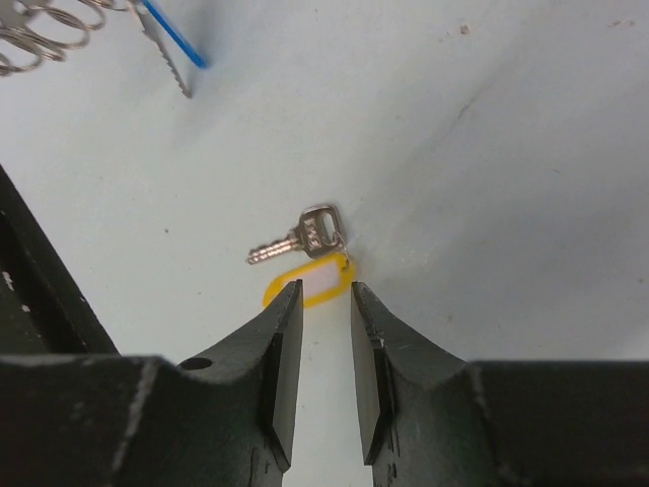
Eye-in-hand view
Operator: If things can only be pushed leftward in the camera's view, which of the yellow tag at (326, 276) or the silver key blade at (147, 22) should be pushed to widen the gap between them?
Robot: The silver key blade
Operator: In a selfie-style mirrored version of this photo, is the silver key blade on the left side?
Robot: No
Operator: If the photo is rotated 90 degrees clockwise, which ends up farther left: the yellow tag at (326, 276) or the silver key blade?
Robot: The yellow tag
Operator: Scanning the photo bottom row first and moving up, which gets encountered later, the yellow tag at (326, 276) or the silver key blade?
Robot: The silver key blade
